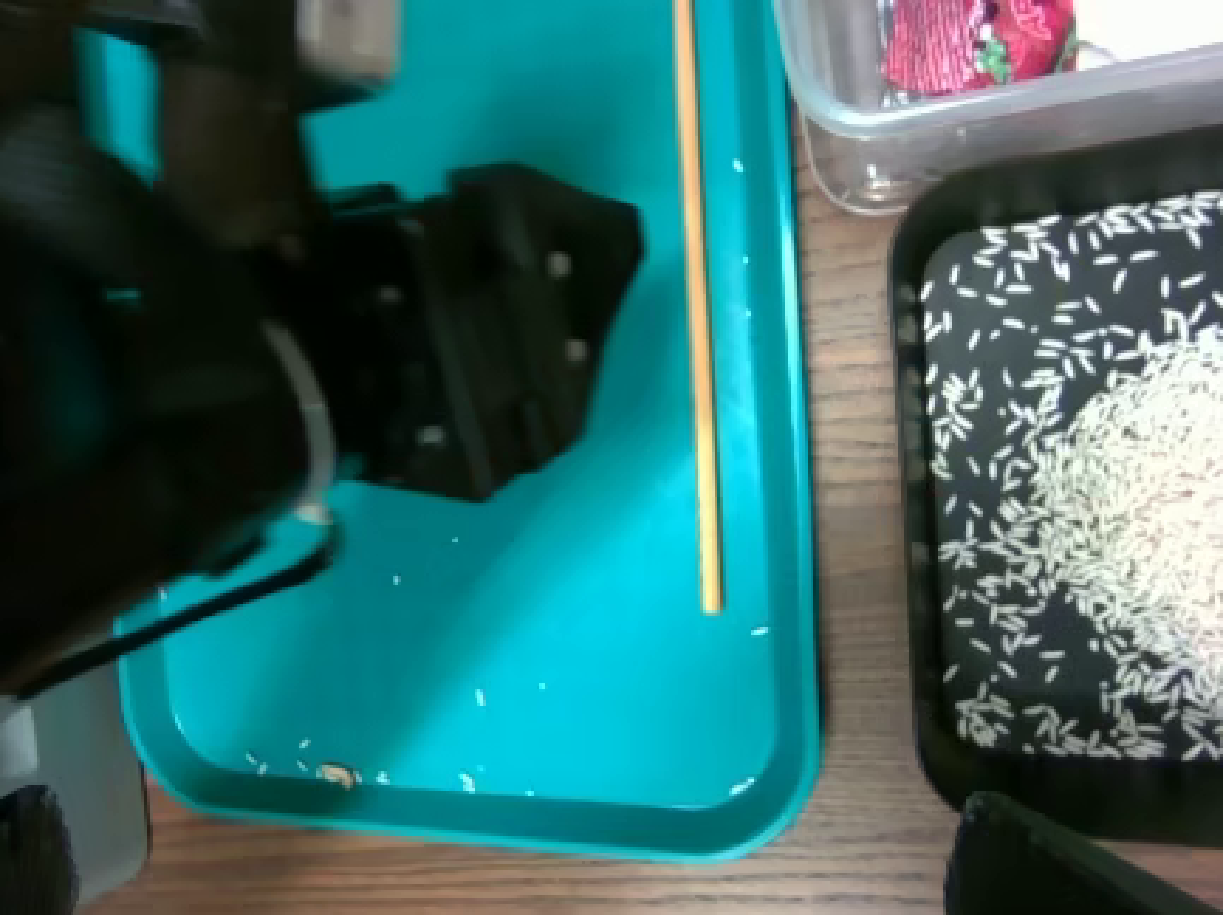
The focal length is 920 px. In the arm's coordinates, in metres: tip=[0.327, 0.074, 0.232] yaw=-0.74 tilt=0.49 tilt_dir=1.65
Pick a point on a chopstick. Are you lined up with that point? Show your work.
Chopstick: pixel (713, 484)
Going straight down, the gripper lands at: (761, 543)
Offset right in the picture ~ -0.017 m
Offset up in the picture ~ 0.020 m
Picture right, in the arm's axes = (cos(yaw), sin(yaw)) = (cos(-0.74), sin(-0.74)) = (0.738, -0.674)
Picture up, in the arm's axes = (-sin(yaw), cos(yaw)) = (0.674, 0.738)
Move = offset right * picture right + offset up * picture up = -0.017 * (0.738, -0.674) + 0.020 * (0.674, 0.738) = (0.001, 0.026) m
Target = tip + move = (0.327, 0.074) + (0.001, 0.026) = (0.328, 0.100) m
Distance to move = sqrt(0.001**2 + 0.026**2) = 0.026 m
Lined up (within 0.02 m)? 0.026 >= 0.02, so no
